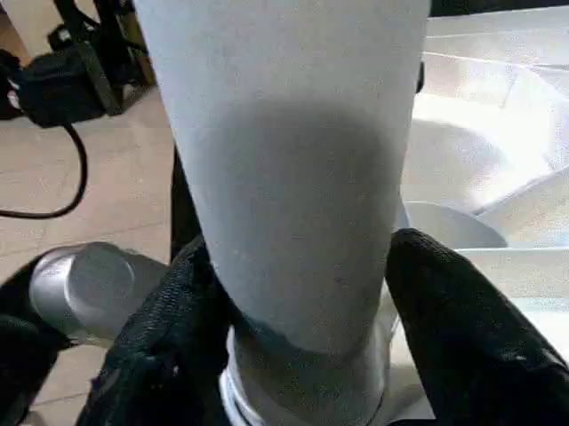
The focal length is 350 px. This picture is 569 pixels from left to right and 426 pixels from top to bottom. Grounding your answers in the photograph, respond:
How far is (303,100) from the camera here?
57 millimetres

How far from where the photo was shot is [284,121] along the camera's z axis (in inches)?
2.29

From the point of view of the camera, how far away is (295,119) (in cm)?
5.8

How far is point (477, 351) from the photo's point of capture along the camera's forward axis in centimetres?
6.5

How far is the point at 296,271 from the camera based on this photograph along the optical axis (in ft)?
0.247

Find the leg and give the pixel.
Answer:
(293, 177)
